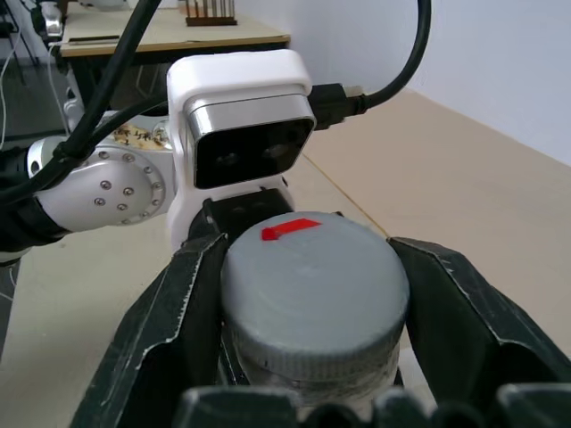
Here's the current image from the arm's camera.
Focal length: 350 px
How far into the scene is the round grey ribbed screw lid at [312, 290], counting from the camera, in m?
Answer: approximately 0.082 metres
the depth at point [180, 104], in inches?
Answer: approximately 4.5 inches
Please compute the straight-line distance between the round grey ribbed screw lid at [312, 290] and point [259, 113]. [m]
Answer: approximately 0.060 metres
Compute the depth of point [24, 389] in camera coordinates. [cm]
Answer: approximately 25.3 centimetres
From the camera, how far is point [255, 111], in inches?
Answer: approximately 4.4 inches
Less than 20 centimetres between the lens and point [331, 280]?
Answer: yes
